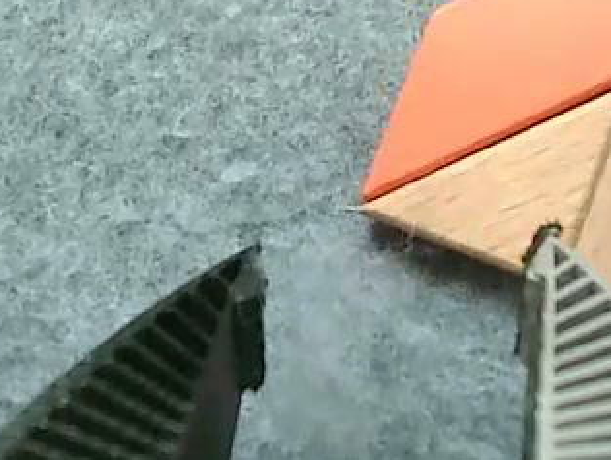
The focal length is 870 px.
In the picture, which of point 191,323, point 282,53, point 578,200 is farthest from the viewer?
point 282,53

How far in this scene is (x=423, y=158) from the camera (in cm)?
14.7

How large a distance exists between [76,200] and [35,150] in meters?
0.01

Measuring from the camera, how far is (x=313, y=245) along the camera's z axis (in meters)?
0.15

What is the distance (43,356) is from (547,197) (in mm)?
96

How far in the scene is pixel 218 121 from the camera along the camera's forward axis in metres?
0.16

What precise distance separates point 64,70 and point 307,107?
51 mm

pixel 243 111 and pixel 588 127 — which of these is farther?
pixel 243 111

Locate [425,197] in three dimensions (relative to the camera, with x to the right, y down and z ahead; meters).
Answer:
(0.020, -0.006, 0.146)

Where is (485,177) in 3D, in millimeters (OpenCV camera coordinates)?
(30, -9, 143)

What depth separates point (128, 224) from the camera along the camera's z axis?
0.541 ft

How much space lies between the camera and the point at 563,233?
5.45 inches

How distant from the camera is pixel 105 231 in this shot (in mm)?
166

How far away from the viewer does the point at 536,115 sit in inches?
5.60

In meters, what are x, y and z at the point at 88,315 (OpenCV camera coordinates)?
(-0.040, 0.016, 0.165)

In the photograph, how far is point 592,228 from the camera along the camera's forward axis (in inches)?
5.38

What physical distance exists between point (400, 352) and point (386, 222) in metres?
0.02

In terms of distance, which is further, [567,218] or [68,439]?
[567,218]

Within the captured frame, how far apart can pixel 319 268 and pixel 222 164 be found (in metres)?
0.03

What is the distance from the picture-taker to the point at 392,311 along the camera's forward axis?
0.15 metres

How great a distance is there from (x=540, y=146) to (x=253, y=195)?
5.1cm

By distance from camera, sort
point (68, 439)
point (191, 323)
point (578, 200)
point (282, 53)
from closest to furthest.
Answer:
point (68, 439) < point (191, 323) < point (578, 200) < point (282, 53)

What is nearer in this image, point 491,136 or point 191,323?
point 191,323
